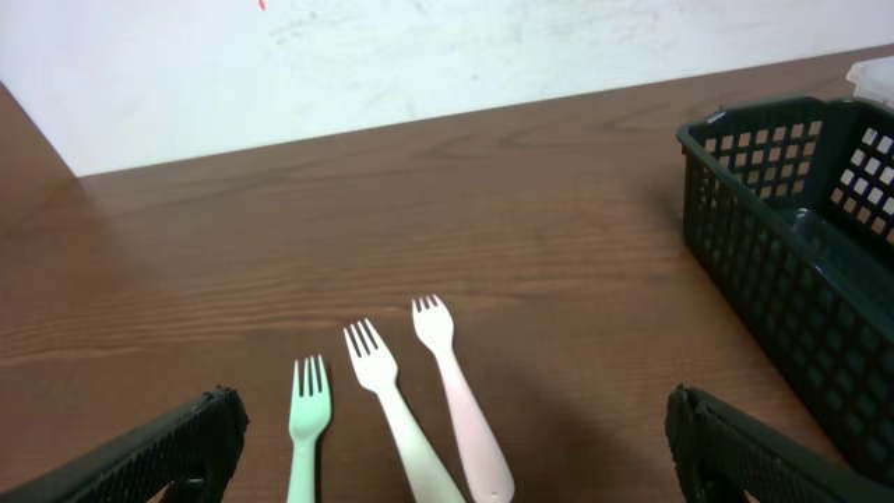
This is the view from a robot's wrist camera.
fingertip move to the white container @ (870, 74) - Right by 313 mm, up by 43 mm, forward by 290 mm.
fingertip-to-black container @ (789, 165) lateral offset - Right by 246 mm.
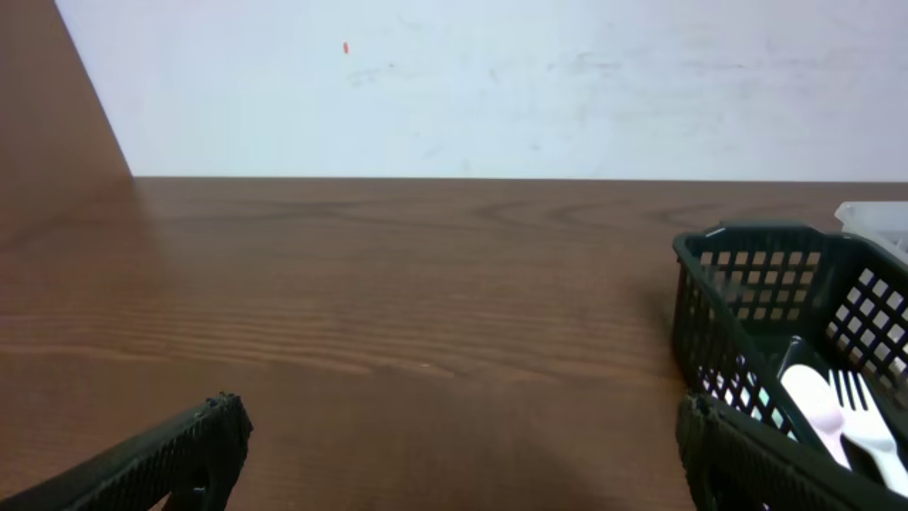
fingertip-to-black container @ (792, 291) lateral offset - Right by 237 mm.
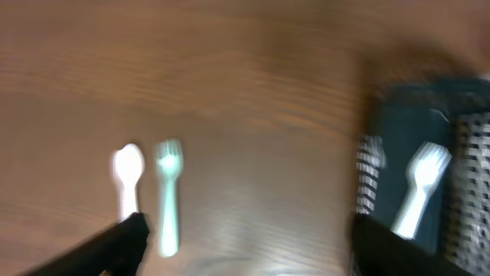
fingertip-to-white spoon @ (128, 163) lateral offset - Left by 168 mm.
